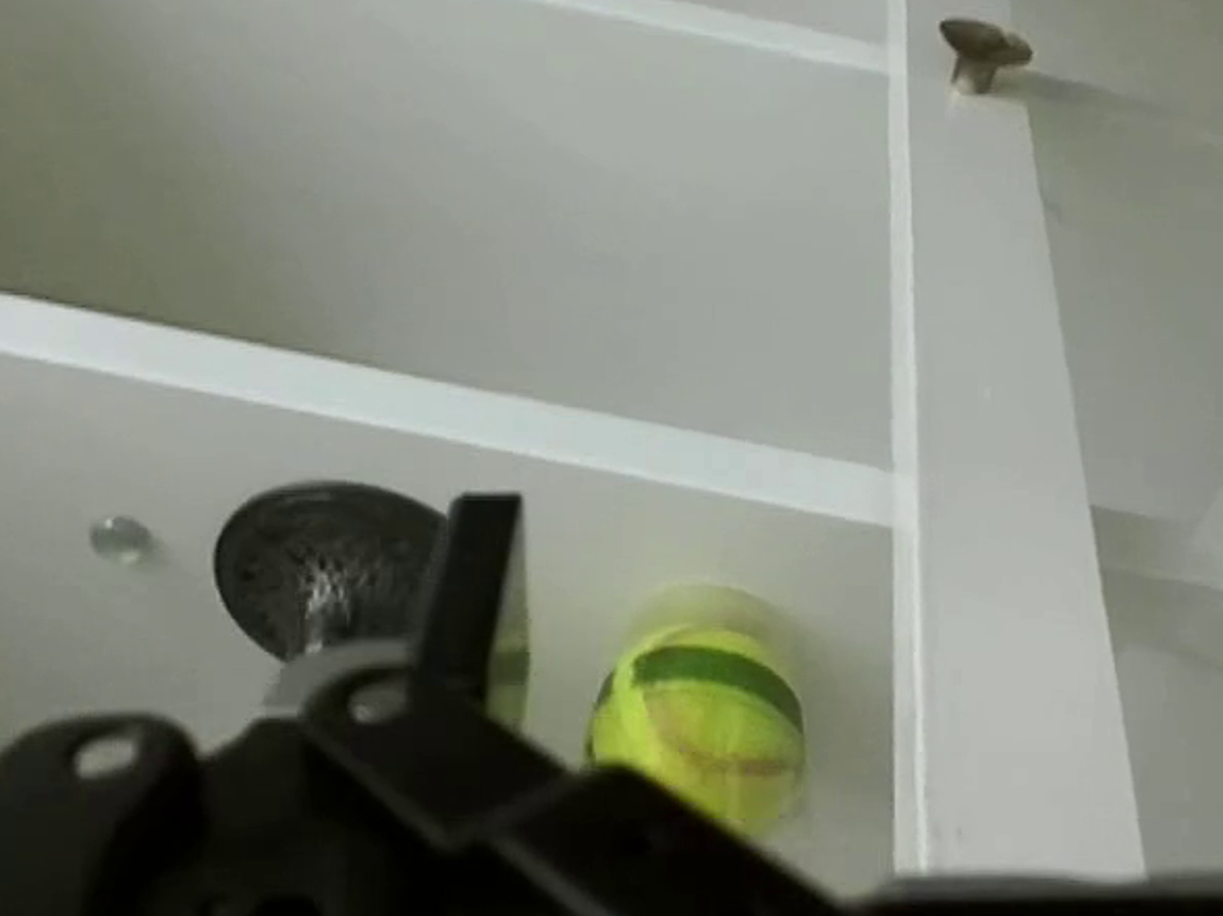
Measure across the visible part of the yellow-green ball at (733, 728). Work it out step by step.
Physical size ≈ 5.9 cm
Opposite edges: (613, 671), (803, 761)
Size in the image = sqrt((803 - 613)^2 + (761 - 671)^2) = 210 px
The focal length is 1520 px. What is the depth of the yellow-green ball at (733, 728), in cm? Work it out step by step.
Distance from the camera = focal length * physical size / size in the image = 1520 * 5.9 / 210 = 42.7 cm
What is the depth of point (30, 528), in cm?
47.9
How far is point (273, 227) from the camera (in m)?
0.75
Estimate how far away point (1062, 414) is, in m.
0.44
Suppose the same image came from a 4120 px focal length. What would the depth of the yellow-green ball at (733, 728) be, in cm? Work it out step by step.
Distance from the camera = focal length * physical size / size in the image = 4120 * 5.9 / 210 = 115.8 cm
